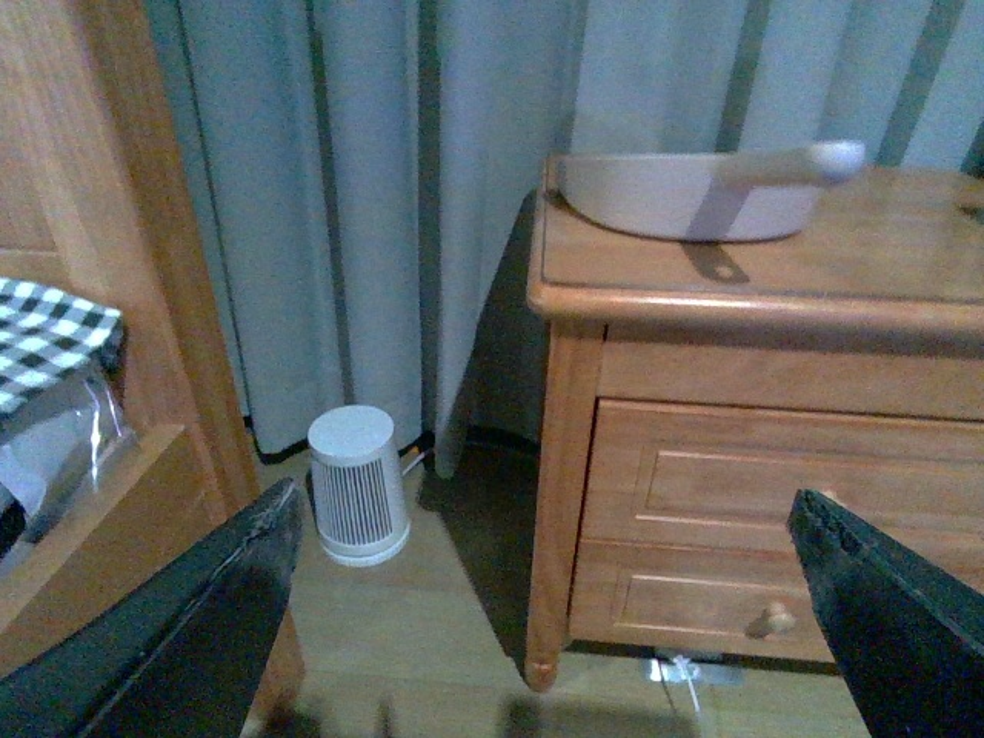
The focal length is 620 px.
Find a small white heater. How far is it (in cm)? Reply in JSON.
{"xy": [357, 482], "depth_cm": 77.4}
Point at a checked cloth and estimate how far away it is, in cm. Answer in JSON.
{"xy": [54, 329], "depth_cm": 37.7}
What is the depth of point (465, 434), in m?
0.926
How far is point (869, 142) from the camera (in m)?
0.677
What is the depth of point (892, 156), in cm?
68.8
